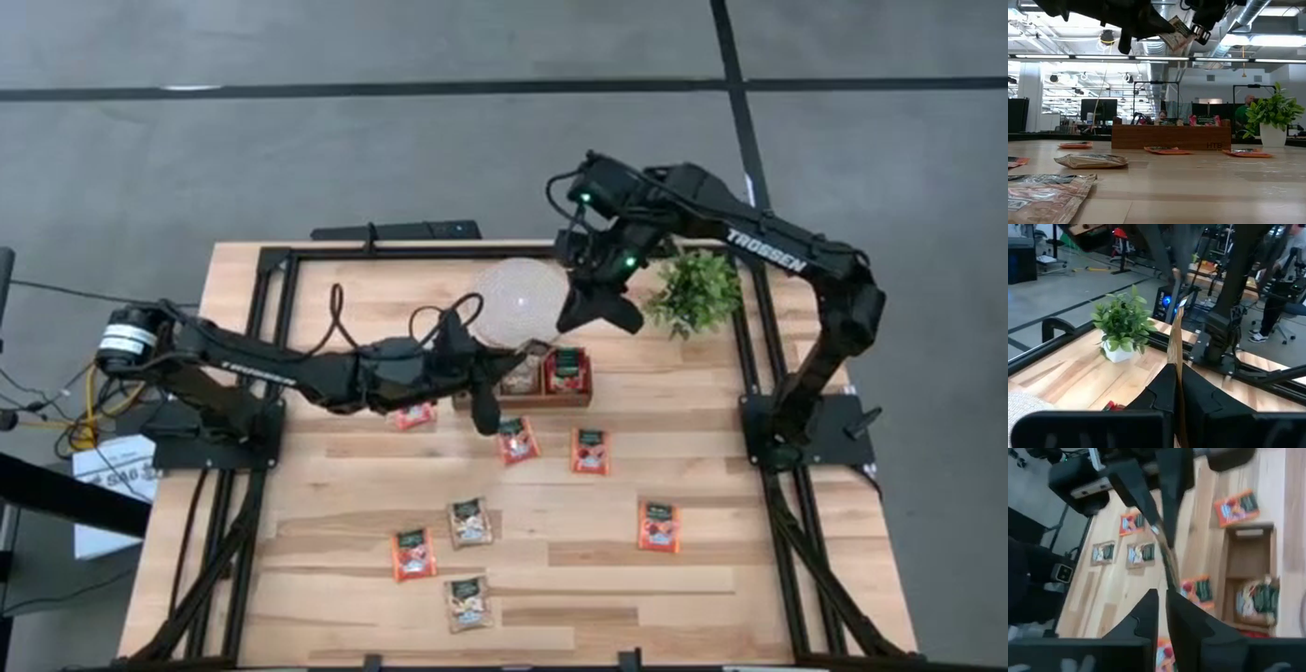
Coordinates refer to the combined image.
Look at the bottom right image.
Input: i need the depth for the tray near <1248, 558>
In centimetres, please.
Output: 37.3
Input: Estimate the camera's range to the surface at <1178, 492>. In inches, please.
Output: 6.7
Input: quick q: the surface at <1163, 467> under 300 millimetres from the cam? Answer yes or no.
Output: yes
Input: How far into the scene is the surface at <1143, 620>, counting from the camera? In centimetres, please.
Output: 7.0
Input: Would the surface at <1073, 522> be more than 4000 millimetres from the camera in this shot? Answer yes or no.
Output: no
